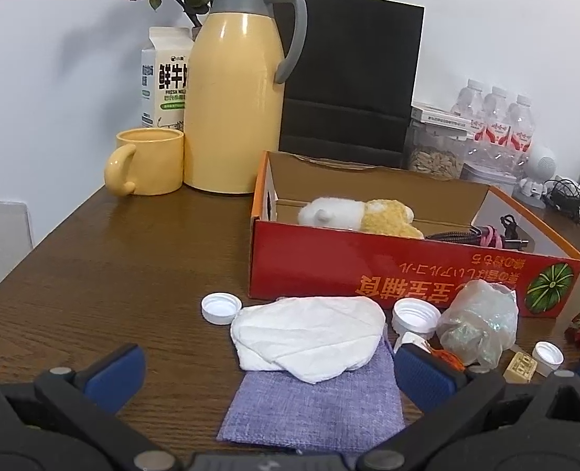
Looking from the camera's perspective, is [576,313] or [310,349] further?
[576,313]

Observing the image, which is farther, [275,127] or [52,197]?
[52,197]

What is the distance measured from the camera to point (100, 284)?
1.004 ft

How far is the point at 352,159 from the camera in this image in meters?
0.66

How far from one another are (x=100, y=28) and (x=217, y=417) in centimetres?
76.5

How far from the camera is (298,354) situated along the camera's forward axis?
24.0 cm

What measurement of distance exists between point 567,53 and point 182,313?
948 mm

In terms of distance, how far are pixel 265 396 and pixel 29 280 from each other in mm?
239

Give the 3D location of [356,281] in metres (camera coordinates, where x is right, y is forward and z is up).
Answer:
(0.052, 0.305, -0.036)

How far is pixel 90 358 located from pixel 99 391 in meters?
0.16

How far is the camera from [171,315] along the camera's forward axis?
28.4 centimetres

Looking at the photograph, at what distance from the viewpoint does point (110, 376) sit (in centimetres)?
10.3

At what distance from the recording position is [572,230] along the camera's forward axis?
63.6 cm

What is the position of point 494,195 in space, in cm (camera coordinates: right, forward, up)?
(28.4, 49.2, 5.8)

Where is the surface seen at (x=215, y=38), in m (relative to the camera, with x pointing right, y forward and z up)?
(-0.093, 0.453, 0.254)

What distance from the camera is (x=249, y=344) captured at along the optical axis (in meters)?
0.25

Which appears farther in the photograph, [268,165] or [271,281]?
[268,165]

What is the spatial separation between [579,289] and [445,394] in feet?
1.50

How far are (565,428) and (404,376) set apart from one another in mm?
71

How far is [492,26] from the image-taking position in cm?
65.4

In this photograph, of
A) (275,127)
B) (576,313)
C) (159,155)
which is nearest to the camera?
(576,313)

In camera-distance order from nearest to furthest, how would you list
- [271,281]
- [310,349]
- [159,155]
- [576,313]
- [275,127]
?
[310,349] → [271,281] → [576,313] → [159,155] → [275,127]

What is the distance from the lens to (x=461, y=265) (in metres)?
0.30
